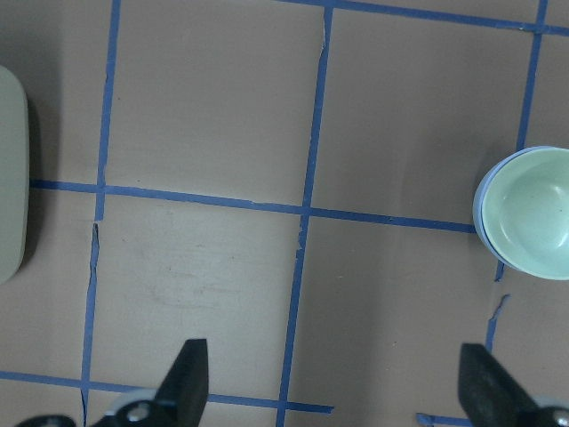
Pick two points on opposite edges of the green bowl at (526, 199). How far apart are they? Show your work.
Actual size ~ 12.7 cm
Edges: (525, 153), (525, 271)
Apparent size = 271 - 153 = 118 px
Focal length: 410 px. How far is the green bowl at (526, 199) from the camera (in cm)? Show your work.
Depth = focal length * actual size / apparent size = 410 * 12.7 / 118 = 44.1 cm
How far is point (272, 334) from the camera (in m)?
0.502
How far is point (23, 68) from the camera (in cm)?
47.7
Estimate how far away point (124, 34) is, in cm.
47.4
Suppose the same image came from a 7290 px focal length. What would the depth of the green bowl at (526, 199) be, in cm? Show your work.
Depth = focal length * actual size / apparent size = 7290 * 12.7 / 118 = 784.6 cm
